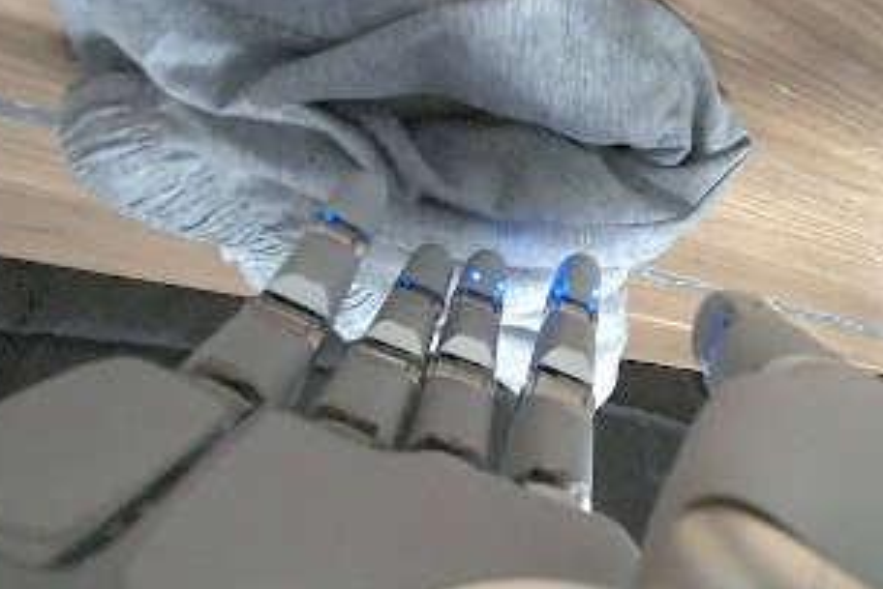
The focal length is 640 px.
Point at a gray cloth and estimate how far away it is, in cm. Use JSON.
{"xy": [303, 50], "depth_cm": 18.2}
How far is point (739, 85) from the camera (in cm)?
23.2
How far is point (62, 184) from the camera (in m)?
0.333
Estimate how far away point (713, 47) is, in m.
0.211
